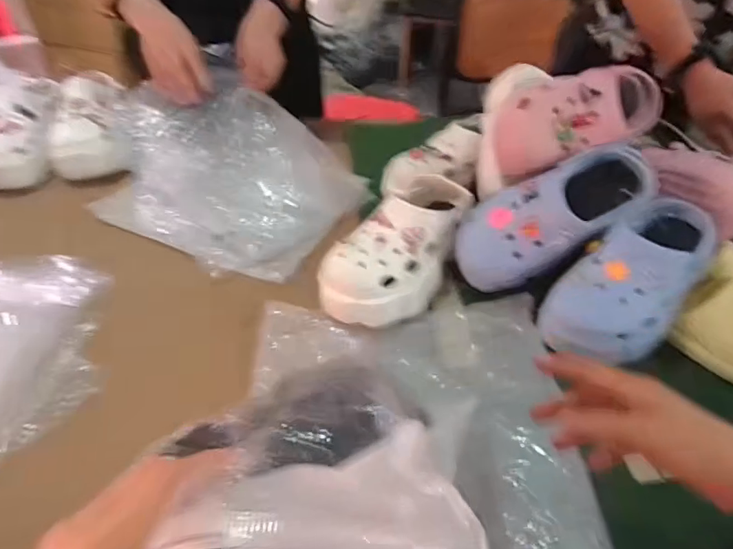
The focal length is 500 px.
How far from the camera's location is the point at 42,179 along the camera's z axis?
0.84m

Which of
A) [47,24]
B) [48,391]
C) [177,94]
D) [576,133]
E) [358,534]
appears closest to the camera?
[358,534]

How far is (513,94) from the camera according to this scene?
62.5 centimetres

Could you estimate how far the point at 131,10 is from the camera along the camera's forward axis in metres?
0.81

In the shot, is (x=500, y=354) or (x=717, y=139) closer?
(x=500, y=354)

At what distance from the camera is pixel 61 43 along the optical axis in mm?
2166

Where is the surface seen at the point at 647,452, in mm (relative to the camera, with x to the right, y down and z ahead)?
(171, 108, 299)

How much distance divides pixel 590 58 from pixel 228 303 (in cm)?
100.2

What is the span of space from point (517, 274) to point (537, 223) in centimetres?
6.7

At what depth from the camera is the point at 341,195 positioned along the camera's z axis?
2.832 feet

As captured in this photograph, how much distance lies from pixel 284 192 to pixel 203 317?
258 mm

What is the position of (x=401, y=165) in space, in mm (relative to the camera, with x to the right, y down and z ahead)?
(56, -172, 778)

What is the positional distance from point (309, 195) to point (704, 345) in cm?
61.3

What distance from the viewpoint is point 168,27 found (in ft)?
2.61

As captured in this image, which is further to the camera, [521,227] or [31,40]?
[31,40]

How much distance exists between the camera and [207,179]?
32.53 inches

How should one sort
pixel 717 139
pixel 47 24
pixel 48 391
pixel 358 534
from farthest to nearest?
pixel 47 24 → pixel 717 139 → pixel 48 391 → pixel 358 534

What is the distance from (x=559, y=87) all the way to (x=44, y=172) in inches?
31.58

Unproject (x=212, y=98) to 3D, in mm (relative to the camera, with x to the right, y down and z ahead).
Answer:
(-248, -285, 815)

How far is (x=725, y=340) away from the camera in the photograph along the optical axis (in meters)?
0.57

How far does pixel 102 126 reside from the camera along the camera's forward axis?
84.2 cm

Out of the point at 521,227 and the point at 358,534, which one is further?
the point at 521,227

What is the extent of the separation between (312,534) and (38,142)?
2.879 ft
